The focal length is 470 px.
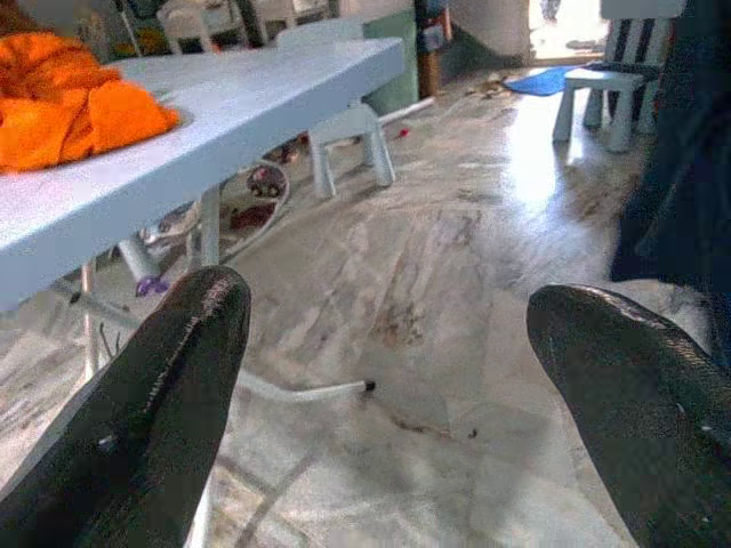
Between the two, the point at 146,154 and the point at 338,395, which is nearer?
the point at 146,154

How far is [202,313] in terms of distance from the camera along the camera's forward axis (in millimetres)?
77

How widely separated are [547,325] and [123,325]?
682 mm

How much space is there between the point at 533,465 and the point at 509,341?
1.080 ft

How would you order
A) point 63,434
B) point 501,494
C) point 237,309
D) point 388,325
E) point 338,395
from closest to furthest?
point 63,434 → point 237,309 → point 501,494 → point 338,395 → point 388,325

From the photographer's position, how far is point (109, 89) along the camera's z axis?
0.45 m

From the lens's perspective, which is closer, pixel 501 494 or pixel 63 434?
pixel 63 434

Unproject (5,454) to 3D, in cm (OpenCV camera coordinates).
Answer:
(-86.0, 42.9, 108.0)

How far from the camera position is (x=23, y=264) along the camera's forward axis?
0.34 meters

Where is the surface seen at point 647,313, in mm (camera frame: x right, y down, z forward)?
(48, 7, 79)

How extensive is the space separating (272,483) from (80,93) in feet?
2.53

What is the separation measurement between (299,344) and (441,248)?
572mm

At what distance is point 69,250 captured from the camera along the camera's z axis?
0.36 metres

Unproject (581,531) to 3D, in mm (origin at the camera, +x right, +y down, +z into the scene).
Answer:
(363, 444, 785)

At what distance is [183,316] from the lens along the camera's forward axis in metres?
0.07

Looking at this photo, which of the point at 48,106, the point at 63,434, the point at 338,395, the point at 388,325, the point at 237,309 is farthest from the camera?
the point at 388,325

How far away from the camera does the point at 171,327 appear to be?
0.07m

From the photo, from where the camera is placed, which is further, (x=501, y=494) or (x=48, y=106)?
(x=501, y=494)

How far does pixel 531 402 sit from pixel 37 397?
125.8 cm

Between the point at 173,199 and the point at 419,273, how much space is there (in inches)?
41.18

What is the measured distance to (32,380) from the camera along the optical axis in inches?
50.14

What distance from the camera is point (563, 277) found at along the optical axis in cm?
131.4

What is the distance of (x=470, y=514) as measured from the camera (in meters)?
0.83
